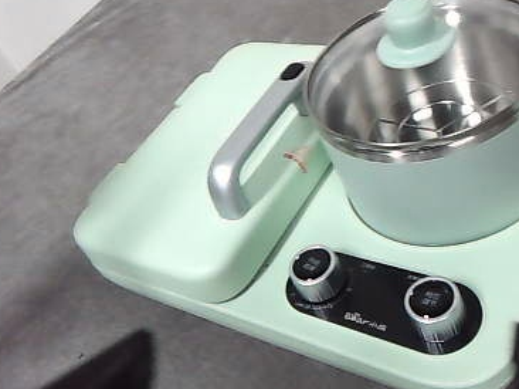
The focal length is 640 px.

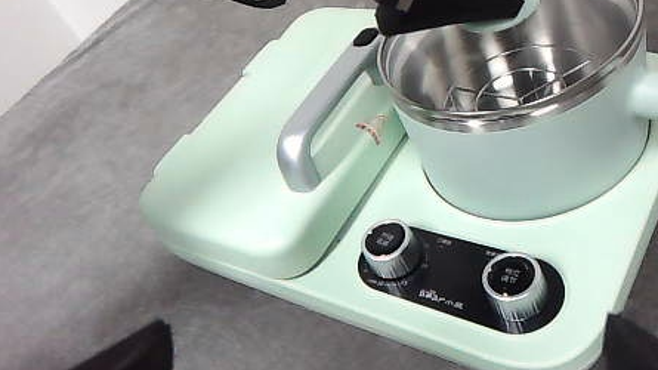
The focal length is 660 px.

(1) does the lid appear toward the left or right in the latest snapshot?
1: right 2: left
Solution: 1
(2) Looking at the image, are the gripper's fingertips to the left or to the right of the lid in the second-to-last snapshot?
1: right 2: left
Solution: 2
